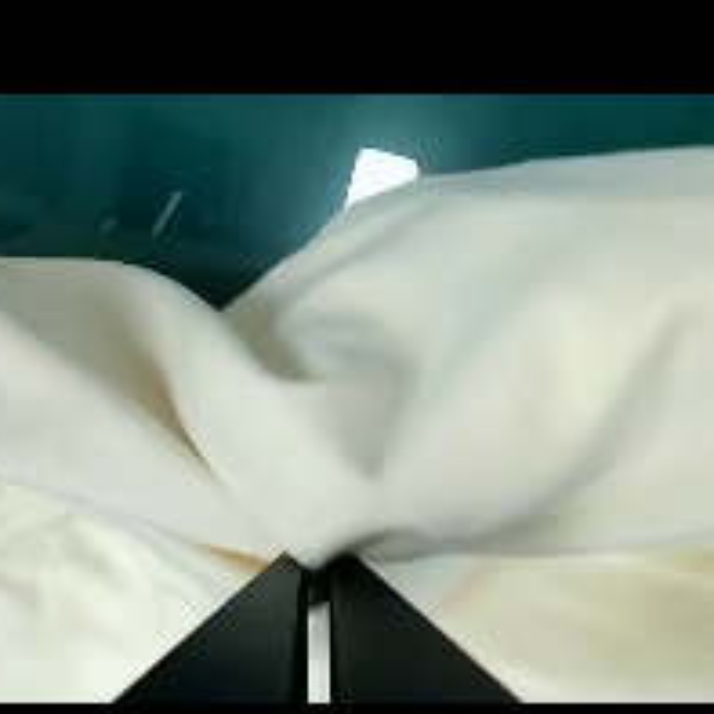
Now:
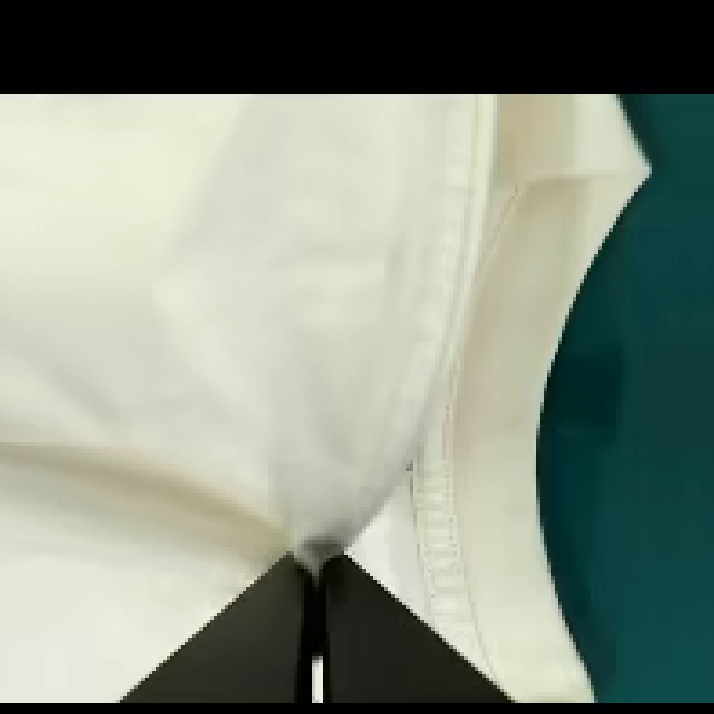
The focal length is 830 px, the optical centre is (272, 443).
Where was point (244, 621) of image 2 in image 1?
on the gripper
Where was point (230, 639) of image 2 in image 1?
on the gripper
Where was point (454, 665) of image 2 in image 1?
on the gripper
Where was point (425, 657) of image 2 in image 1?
on the gripper
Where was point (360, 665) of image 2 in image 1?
on the gripper
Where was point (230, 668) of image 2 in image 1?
on the gripper
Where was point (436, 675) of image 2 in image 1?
on the gripper
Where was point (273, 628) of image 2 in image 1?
on the gripper
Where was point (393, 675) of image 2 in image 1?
on the gripper
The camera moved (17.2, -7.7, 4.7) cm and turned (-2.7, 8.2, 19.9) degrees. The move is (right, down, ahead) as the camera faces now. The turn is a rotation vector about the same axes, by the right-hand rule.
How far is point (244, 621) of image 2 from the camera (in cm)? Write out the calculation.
Match in image 1: it moves with the camera, so can't triangulate
Estimated depth ≈ 12.7 cm
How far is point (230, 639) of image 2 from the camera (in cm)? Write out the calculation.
Match in image 1: it moves with the camera, so can't triangulate
Estimated depth ≈ 12.1 cm
